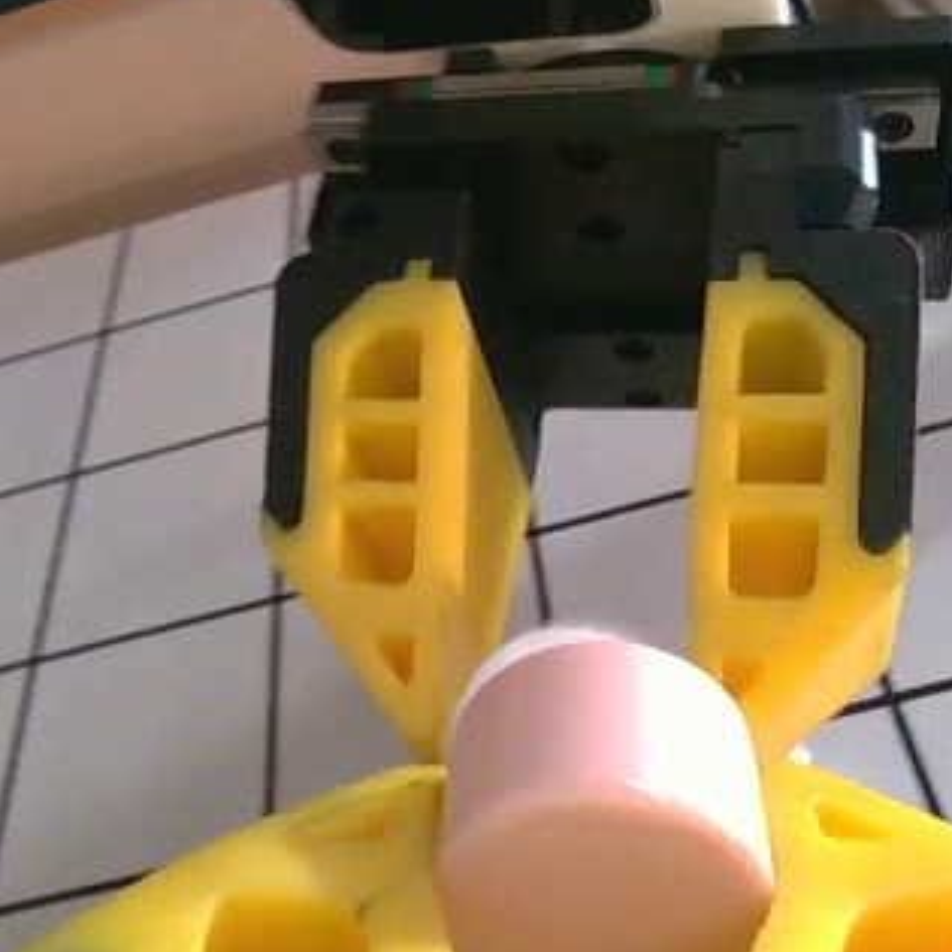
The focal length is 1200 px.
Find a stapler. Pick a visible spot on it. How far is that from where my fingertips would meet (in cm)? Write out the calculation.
Where the fingertips would meet: at (540, 843), depth ≈ 9.4 cm
Stapler: at (605, 781), depth ≈ 6.9 cm
Ahead = object depth − fingertip depth = 6.9 − 9.4 = -2.5 cm
Right of the fingertips ≈ 0.3 cm
Down from the fingertips ≈ -1.3 cm
Straight-line distance = √(ahead² + right² + down²) = √((-2.5)² + 0.3² + (-1.3)²) = 2.8 cm
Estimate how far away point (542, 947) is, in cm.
7.1
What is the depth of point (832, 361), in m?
0.144
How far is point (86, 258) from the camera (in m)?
0.658
